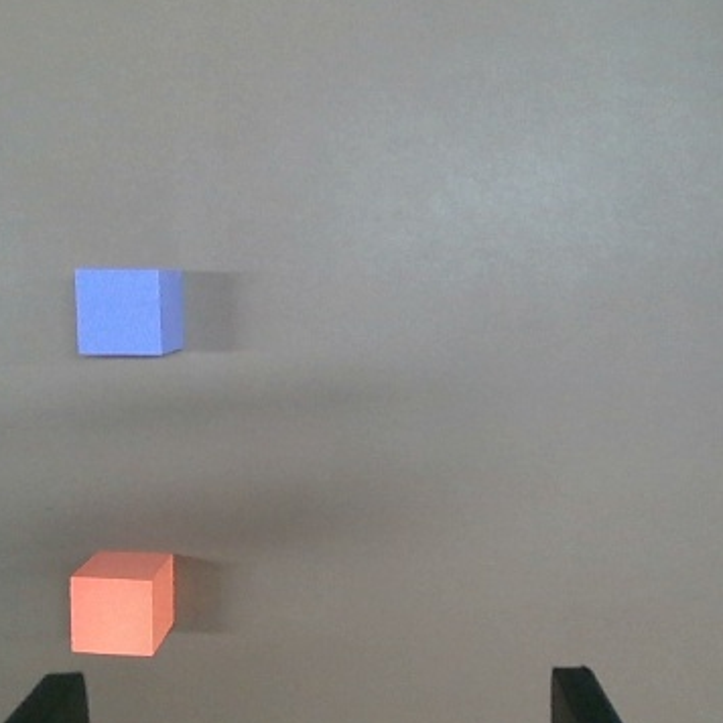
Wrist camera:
Q: I'd like to know the width of the blue block @ (x=126, y=307). [cm]
A: Somewhere near 7.3 cm.
Q: I'd like to know the width of the orange block @ (x=120, y=592). [cm]
A: Somewhere near 7.6 cm.
Q: I'm wondering how far the blue block @ (x=126, y=307) is from the orange block @ (x=120, y=592). [cm]
A: 21.1 cm or so.
Q: Work out how far the blue block @ (x=126, y=307) is from the camera's viewpoint. [cm]
A: 54.8 cm from the camera.
